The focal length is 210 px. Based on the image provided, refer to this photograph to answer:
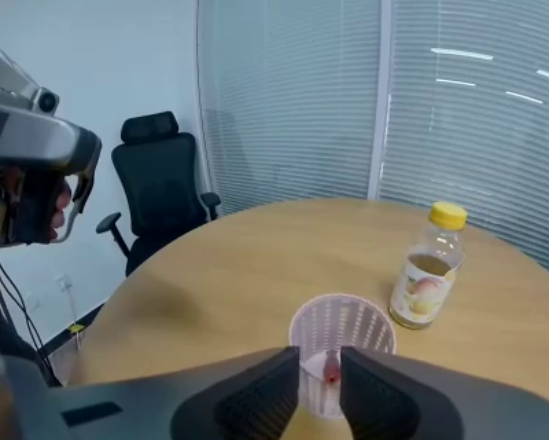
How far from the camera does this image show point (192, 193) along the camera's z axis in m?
1.450

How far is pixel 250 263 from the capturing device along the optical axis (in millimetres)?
413

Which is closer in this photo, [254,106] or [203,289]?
[203,289]

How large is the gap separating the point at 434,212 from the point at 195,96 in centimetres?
158.1

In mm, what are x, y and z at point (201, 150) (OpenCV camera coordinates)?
(-525, -491, 1457)

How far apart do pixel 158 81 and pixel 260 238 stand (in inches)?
58.30

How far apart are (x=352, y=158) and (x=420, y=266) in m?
0.699

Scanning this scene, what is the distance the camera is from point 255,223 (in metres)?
0.589

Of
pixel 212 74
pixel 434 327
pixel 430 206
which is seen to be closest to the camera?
pixel 434 327

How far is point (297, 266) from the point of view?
0.392m

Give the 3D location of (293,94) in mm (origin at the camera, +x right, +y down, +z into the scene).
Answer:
(68, -573, 884)

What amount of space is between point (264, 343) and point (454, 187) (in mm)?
767

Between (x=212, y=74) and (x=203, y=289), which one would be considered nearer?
(x=203, y=289)

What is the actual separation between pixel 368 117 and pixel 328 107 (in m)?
0.177

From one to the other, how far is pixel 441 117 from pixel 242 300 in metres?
0.791

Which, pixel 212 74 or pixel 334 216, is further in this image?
pixel 212 74

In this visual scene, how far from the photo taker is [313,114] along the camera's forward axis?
2.810 feet

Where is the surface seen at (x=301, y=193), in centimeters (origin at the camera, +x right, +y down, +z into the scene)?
(13.3, -13.6, 104.5)

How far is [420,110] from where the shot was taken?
56.6 centimetres

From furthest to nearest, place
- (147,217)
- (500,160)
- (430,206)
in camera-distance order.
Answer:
(147,217), (430,206), (500,160)

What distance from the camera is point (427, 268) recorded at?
191 millimetres

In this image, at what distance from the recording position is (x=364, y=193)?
0.820 meters

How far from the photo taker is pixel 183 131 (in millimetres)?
1474
